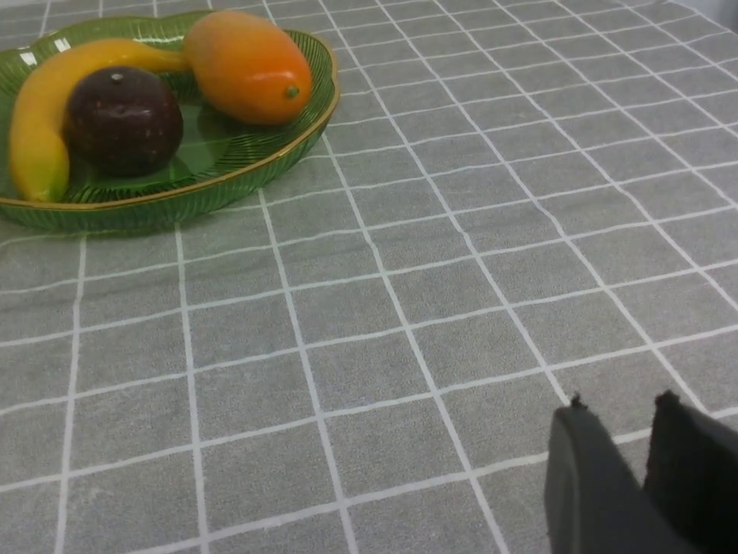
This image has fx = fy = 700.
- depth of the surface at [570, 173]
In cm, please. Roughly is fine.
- 40 centimetres
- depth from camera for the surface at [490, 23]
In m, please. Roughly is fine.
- 0.58 metres
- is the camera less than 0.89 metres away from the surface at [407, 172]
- yep
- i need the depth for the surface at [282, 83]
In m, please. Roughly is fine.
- 0.41 metres
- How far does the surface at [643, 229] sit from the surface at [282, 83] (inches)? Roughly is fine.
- 8 inches
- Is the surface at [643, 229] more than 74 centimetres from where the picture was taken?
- nope
